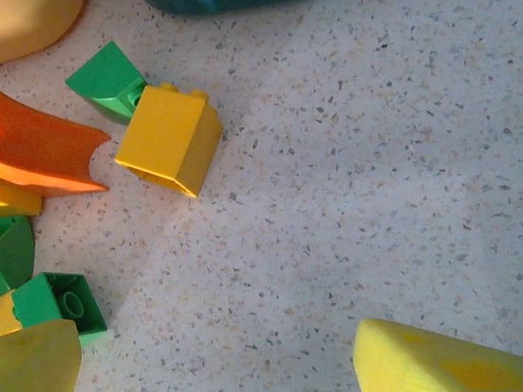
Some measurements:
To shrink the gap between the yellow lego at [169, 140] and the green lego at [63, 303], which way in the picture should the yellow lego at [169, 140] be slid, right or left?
left
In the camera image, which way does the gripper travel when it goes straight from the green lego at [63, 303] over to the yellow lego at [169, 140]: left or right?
right
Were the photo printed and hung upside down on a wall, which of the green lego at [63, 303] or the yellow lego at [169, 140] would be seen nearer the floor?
the yellow lego
